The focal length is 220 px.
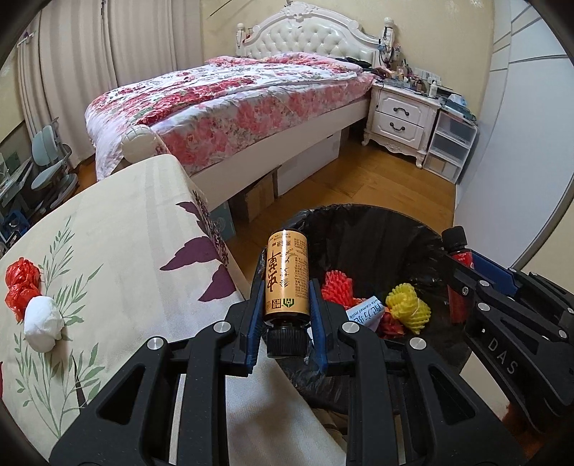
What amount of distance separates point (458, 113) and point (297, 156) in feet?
4.00

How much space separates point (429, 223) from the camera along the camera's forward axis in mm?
1098

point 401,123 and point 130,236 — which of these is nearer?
point 130,236

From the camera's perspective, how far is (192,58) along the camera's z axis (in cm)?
214.5

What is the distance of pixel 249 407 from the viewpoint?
3.79 inches

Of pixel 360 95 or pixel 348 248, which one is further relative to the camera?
pixel 360 95

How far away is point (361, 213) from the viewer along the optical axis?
0.31 m

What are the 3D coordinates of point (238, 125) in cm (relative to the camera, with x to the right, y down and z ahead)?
(-16.7, -35.8, 67.8)

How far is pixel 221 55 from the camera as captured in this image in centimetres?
231.0

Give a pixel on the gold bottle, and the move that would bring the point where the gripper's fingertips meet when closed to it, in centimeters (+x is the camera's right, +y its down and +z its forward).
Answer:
(287, 277), offset (0.0, -1.2, -2.1)

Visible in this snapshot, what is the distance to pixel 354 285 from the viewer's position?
1.054 ft

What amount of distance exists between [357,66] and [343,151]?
70.0 centimetres

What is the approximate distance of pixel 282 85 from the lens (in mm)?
775

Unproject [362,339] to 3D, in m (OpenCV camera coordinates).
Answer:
(0.027, 0.039, 0.070)

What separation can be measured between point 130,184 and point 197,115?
16.06 inches

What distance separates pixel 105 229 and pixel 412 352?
10.81 inches

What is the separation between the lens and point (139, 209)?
0.20 meters

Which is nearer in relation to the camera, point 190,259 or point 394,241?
point 190,259
